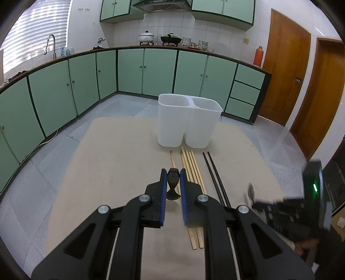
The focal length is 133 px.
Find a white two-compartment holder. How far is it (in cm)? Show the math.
Pixel: (189, 120)
Opposite edges: (157, 119), (216, 122)
Apparent size = sqrt((216 - 157)**2 + (122 - 119)**2) = 59 px
Physical size ~ 14.0 cm
Depth = focal length * physical size / apparent size = 133 * 14.0 / 59 = 31.6 cm
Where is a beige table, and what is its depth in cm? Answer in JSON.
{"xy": [107, 161], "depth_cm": 28.8}
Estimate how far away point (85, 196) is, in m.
0.21
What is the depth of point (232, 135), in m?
0.43
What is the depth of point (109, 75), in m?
1.61
